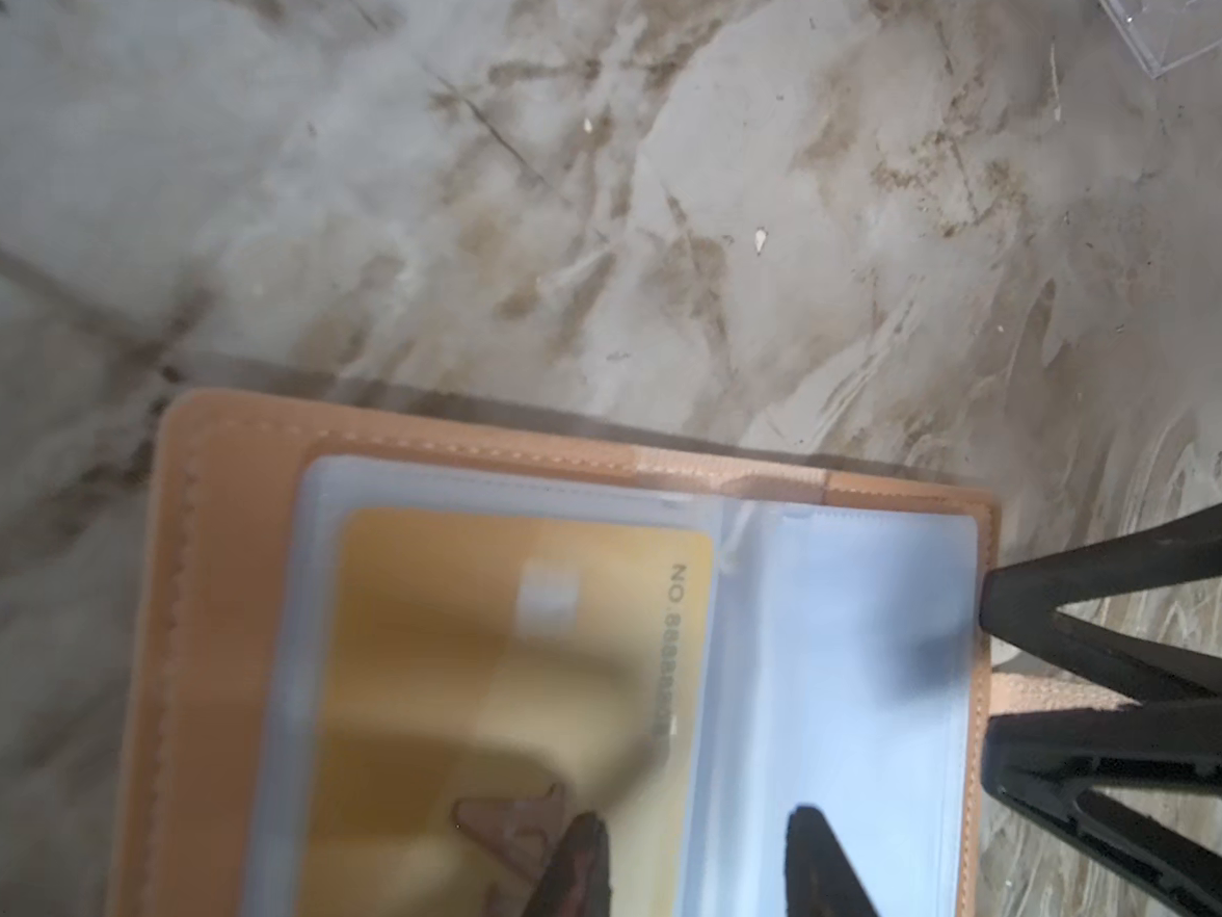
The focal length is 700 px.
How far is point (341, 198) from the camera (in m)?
0.09
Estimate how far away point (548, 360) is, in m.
0.10
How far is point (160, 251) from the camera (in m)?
0.08
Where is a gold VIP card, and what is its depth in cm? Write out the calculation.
Pixel: (512, 671)
Edges: (314, 770), (683, 812)
Size in pixels = √((683 − 314)² + (812 − 770)²) = 371 px
Physical size ≈ 5.6 cm
Depth = focal length × physical size ÷ size in pixels = 700 × 5.6 ÷ 371 = 10.6 cm
